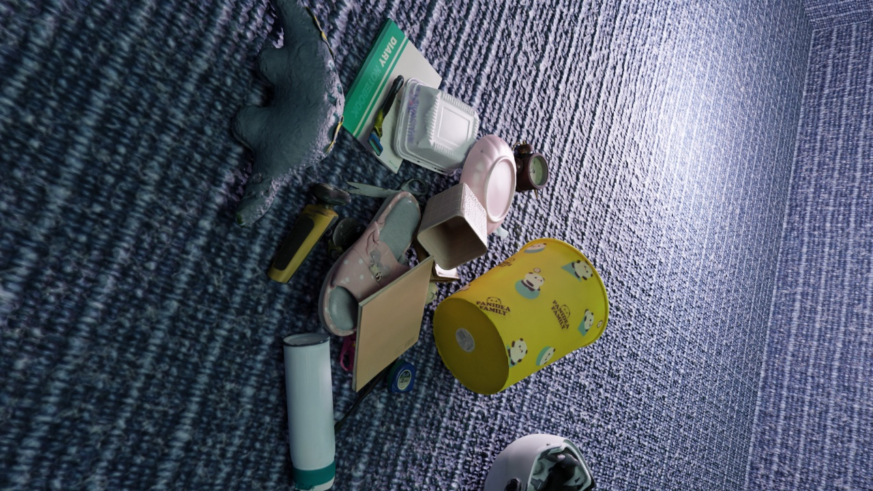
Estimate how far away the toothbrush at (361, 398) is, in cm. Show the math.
Edges: (393, 361), (334, 431)
Physical span across the view ≈ 14.8 cm
Span in the image = √((393 − 334)² + (431 − 361)²) = 92 px
Focal length ≈ 630 px
Distance from the camera = focal length × physical span ÷ span in the image = 630 × 14.8 ÷ 92 = 101.3 cm
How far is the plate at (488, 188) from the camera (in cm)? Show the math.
Edges: (488, 134), (488, 234)
Physical span across the view ≈ 18.3 cm
Span in the image = 234 − 134 = 100 px
Distance from the camera = focal length × physical span ÷ span in the image = 630 × 18.3 ÷ 100 = 115.3 cm
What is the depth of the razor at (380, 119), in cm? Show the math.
Edges: (399, 75), (375, 154)
Physical span across the view ≈ 13.3 cm
Span in the image = √((399 − 375)² + (154 − 75)²) = 83 px
Distance from the camera = focal length × physical span ÷ span in the image = 630 × 13.3 ÷ 83 = 101.0 cm
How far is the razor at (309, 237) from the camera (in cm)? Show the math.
Edges: (336, 187), (271, 279)
Physical span across the view ≈ 16.2 cm
Span in the image = √((336 − 271)² + (279 − 187)²) = 113 px
Distance from the camera = focal length × physical span ÷ span in the image = 630 × 16.2 ÷ 113 = 90.3 cm
